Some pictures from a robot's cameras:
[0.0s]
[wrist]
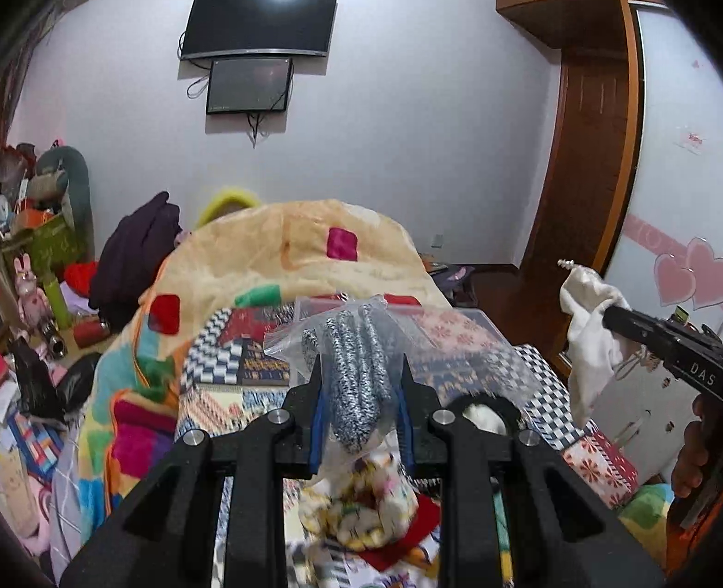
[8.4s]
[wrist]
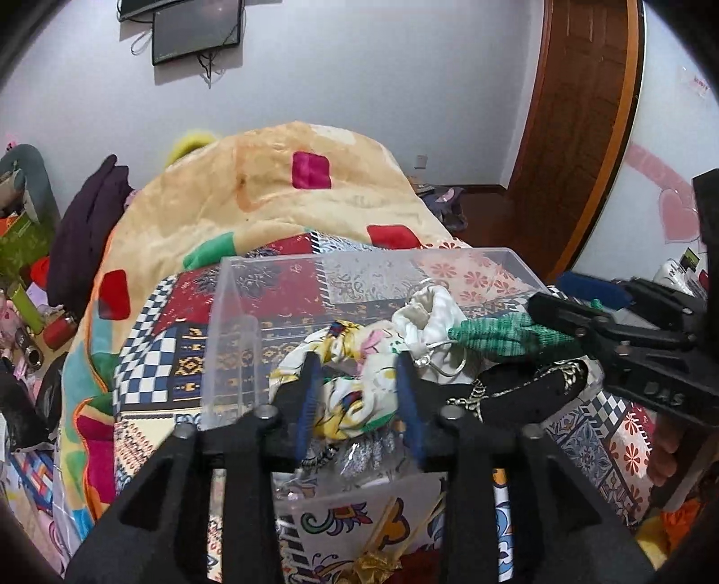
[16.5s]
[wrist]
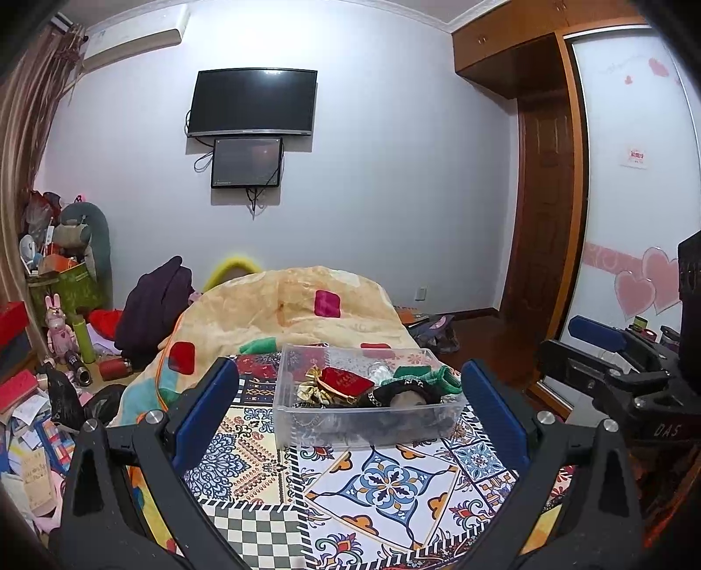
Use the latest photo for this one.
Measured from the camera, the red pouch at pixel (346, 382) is 342 mm away.
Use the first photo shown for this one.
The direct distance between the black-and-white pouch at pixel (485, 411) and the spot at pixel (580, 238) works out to 1981 mm.
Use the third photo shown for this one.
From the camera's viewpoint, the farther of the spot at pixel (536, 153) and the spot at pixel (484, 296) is the spot at pixel (484, 296).
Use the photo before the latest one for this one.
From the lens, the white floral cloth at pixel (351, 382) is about 120 mm away.
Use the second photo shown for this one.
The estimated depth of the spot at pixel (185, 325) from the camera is 228 mm.
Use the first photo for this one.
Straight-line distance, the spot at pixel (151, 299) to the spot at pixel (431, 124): 1602 mm.
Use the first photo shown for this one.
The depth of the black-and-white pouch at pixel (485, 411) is 207 mm.
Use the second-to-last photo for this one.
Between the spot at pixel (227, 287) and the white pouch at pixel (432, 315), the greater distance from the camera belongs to the white pouch at pixel (432, 315).
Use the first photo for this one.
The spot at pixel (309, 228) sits 694 mm from the camera.
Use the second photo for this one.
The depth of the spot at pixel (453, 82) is 1233 mm.
